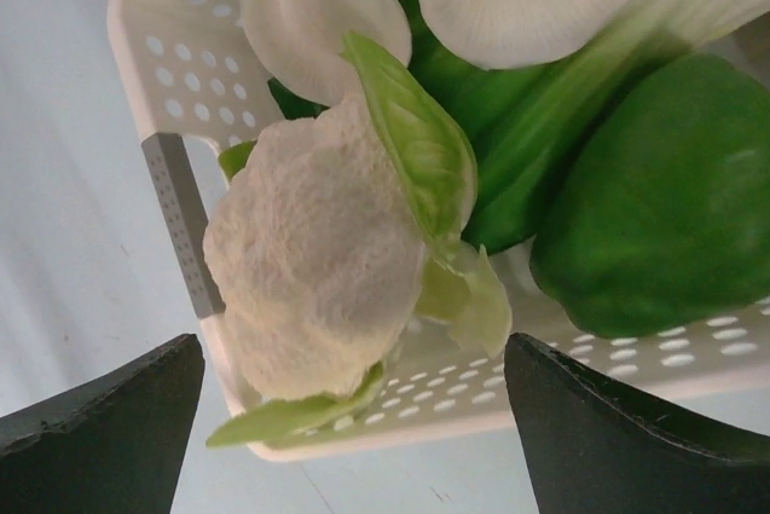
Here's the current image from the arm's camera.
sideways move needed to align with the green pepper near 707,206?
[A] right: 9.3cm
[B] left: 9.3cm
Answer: A
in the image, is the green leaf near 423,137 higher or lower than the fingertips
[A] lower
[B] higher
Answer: B
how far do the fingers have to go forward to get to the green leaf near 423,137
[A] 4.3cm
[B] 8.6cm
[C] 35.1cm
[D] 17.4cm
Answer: A
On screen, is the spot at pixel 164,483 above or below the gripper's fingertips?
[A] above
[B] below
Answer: B
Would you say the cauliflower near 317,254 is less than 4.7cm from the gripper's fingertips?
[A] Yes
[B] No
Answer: A
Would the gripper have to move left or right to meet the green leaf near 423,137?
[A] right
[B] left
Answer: A
